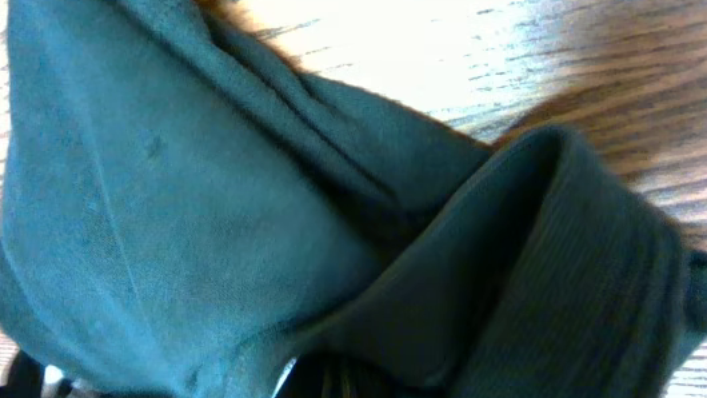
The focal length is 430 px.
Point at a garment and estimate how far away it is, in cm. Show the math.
Position in the image: (256, 221)
Edge pixels: (12, 129), (658, 395)
Size in pixels = sqrt((658 - 12)**2 + (395 - 129)**2) = 699 px
Actual size ~ 19.2 cm
Depth = focal length * actual size / size in pixels = 430 * 19.2 / 699 = 11.8 cm
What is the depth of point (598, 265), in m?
0.086
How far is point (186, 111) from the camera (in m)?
0.112
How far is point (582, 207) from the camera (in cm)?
8.5
